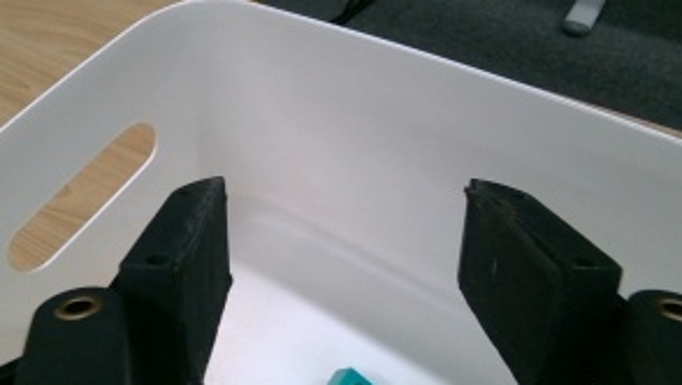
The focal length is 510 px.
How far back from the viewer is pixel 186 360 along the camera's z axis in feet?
0.24

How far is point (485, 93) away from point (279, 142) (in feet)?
0.38

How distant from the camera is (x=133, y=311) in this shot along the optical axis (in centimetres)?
7.0

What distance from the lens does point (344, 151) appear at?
241 mm

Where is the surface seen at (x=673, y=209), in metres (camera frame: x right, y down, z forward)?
(0.106, 0.006, 0.168)

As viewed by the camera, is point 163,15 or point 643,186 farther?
point 163,15

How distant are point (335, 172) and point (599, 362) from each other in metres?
0.19

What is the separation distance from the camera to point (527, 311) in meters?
0.08

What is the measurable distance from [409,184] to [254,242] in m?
0.11

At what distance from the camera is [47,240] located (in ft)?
1.03

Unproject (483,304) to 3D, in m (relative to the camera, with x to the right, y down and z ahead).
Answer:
(0.026, 0.021, 0.096)

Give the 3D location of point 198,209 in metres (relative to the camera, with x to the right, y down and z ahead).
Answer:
(-0.025, 0.003, 0.088)

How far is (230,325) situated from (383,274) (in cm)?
9.0

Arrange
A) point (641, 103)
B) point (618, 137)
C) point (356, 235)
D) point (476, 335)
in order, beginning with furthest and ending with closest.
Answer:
point (641, 103), point (356, 235), point (476, 335), point (618, 137)

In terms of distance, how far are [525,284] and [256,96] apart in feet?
0.60

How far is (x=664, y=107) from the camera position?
1.30m

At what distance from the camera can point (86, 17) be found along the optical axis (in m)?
0.46

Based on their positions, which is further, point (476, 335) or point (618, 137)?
point (476, 335)

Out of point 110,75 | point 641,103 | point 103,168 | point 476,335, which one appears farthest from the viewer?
point 641,103

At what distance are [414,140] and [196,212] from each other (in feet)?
0.45

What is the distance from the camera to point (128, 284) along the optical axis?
0.228ft

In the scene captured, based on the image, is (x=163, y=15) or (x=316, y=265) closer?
(x=163, y=15)

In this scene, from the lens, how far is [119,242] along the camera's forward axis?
0.772 ft
